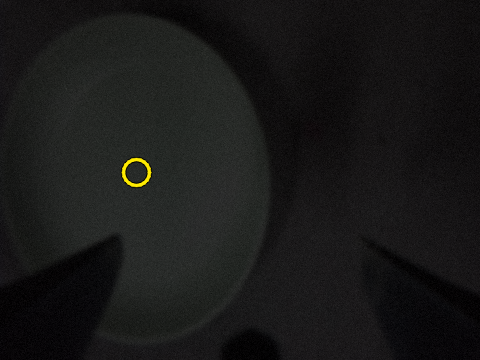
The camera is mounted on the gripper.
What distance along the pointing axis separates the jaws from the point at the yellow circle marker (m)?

about 0.107 metres

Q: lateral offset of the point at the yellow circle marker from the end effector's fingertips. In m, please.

0.077 metres to the left

